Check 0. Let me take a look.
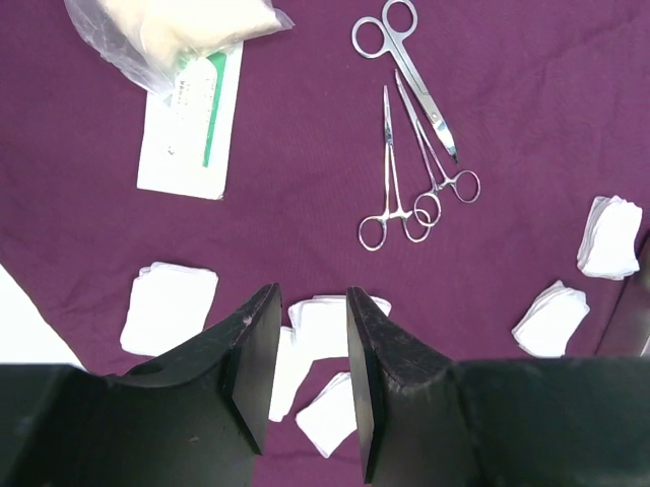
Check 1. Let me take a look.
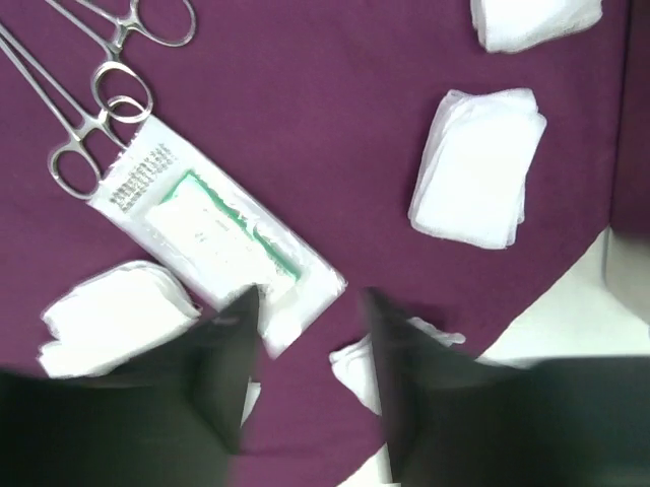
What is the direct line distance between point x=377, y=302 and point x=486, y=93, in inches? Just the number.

5.0

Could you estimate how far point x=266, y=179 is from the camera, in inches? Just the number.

8.0

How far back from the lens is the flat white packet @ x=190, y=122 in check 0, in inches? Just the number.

10.8

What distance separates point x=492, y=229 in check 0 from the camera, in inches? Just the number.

13.7

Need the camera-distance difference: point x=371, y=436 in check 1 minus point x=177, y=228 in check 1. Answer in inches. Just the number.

2.4

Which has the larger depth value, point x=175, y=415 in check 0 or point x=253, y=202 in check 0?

point x=253, y=202 in check 0

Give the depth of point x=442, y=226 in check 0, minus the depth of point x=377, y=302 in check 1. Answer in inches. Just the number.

8.3

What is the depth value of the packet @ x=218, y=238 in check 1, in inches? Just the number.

8.4

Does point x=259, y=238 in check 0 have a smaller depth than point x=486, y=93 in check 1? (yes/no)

no

